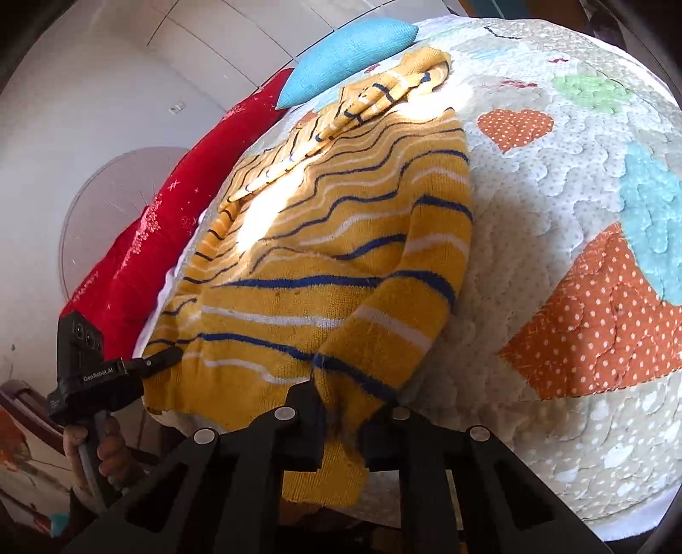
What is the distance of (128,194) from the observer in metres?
1.151

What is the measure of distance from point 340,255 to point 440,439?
11.2cm

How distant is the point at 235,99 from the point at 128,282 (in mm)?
2251

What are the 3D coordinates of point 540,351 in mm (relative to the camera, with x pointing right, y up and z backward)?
(75, -21, -74)

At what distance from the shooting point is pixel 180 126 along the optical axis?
152.5cm

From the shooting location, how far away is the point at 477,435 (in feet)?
0.210

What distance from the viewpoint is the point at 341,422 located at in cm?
8.9

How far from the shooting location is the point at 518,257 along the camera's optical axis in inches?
3.66

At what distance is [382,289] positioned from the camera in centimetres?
10.4

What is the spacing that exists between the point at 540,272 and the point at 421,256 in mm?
53

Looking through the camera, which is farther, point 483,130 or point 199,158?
point 199,158

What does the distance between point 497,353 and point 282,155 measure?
350 mm

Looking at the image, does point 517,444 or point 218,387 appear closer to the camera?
point 517,444

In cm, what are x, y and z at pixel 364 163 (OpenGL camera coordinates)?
(2.2, 10.5, -19.1)

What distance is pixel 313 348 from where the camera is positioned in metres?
0.117

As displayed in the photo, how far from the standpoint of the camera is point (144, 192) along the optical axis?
125.5cm

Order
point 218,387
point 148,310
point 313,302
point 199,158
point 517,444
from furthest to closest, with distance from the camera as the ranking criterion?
point 199,158
point 148,310
point 218,387
point 313,302
point 517,444
